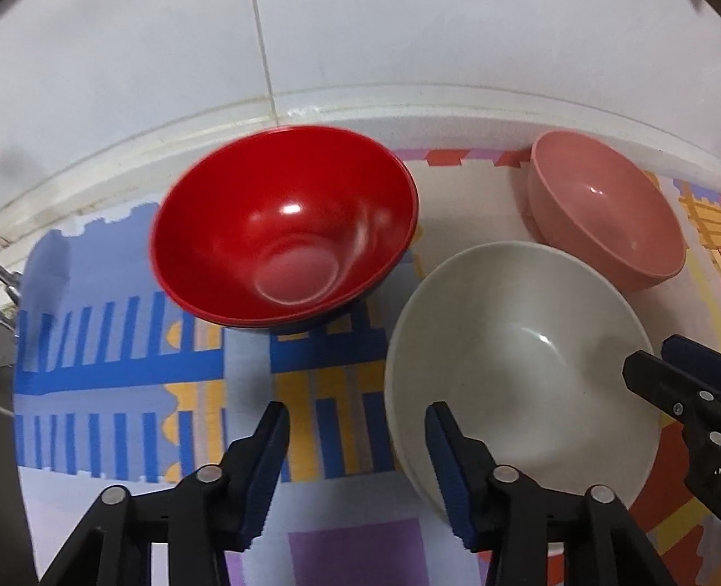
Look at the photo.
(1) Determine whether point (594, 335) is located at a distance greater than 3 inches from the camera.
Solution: yes
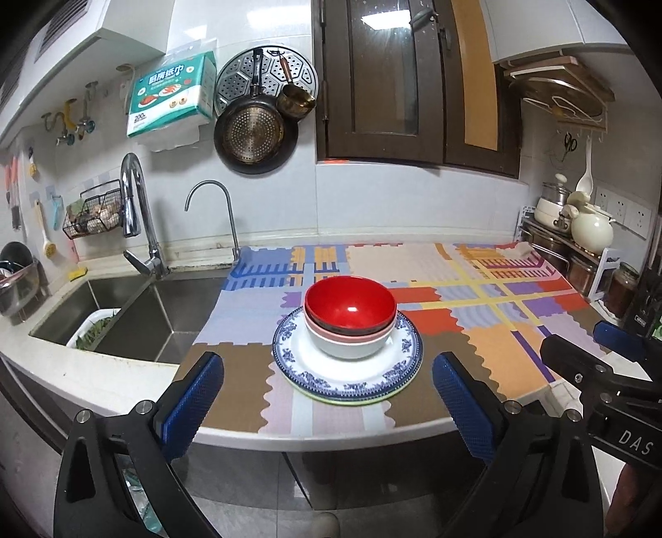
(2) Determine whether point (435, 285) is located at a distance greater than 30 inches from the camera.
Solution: no
